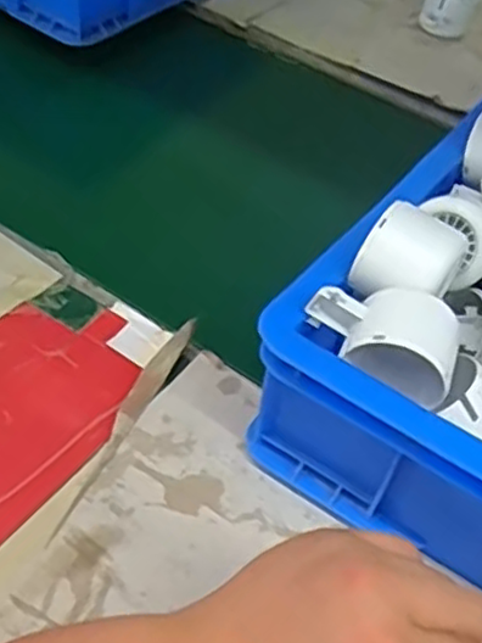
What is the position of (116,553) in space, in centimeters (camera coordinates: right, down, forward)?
(-7.4, 13.7, 45.4)

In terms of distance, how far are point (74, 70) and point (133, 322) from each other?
0.515 m

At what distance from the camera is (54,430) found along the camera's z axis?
1.661 ft

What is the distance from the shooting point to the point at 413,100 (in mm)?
846

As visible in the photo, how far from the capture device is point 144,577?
0.447 m

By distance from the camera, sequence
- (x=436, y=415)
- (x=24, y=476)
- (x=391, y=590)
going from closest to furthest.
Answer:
(x=391, y=590), (x=436, y=415), (x=24, y=476)

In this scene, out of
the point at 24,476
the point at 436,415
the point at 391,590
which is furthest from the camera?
the point at 24,476

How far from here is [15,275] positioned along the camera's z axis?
0.607 m

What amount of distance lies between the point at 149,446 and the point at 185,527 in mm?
61

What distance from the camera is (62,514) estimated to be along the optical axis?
0.466 meters

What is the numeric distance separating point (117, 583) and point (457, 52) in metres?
0.760

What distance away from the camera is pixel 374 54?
89.9cm

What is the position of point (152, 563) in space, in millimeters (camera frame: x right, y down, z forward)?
(-52, 143, 454)

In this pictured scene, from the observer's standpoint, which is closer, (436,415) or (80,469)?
(436,415)

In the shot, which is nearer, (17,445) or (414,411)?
(414,411)

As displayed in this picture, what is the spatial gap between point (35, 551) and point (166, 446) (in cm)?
10.7

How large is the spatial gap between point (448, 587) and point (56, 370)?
1.044 ft

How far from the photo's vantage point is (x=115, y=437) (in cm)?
50.4

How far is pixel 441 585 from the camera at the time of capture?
31.6cm

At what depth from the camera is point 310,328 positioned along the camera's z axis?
453 millimetres

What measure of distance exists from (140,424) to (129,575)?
0.344 ft

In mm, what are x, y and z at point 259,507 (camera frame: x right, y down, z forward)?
(11, 116, 487)
